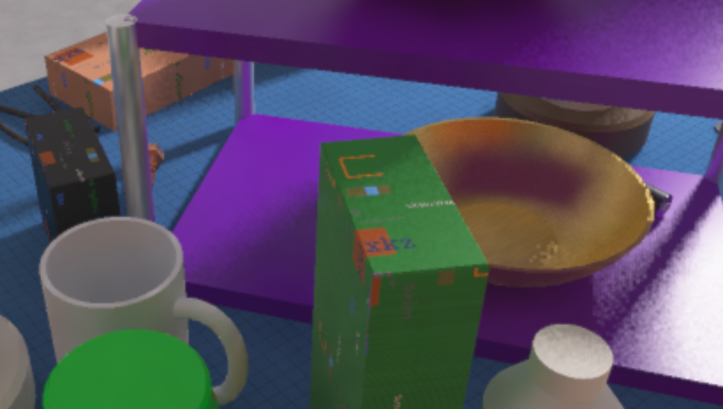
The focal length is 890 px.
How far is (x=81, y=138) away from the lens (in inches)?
21.35

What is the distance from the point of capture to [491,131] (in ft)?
2.11

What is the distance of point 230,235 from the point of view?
587 mm

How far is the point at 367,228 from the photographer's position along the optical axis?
332 millimetres

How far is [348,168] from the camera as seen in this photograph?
36.4cm

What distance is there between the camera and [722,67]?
1.420 feet

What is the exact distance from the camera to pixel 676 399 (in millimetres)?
520

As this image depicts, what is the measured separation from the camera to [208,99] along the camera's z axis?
0.76 m
